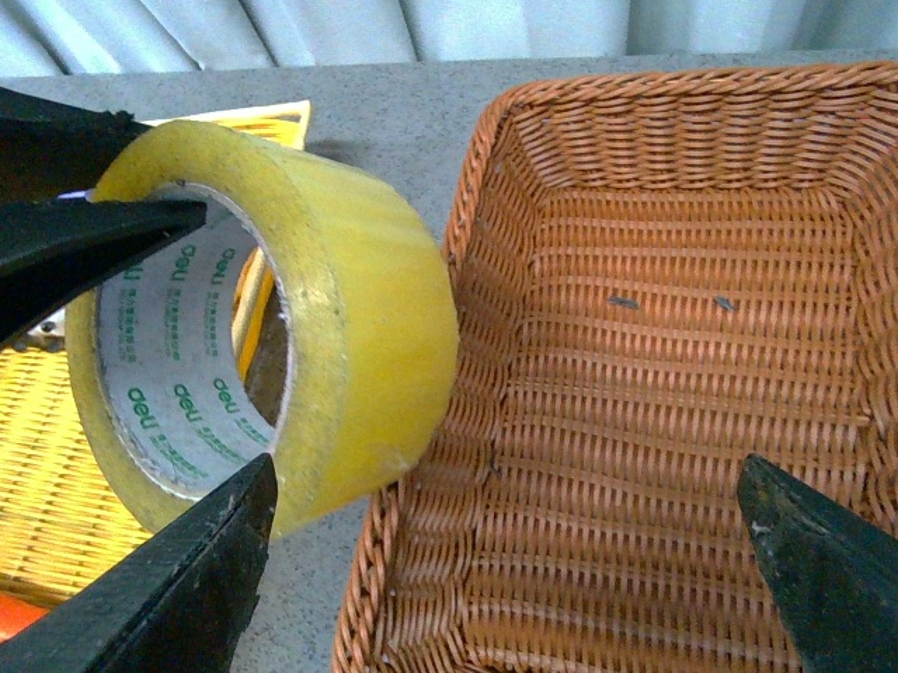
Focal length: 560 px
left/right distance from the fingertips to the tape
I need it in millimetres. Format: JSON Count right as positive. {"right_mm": -94}
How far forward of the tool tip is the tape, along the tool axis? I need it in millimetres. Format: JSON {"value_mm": 60}
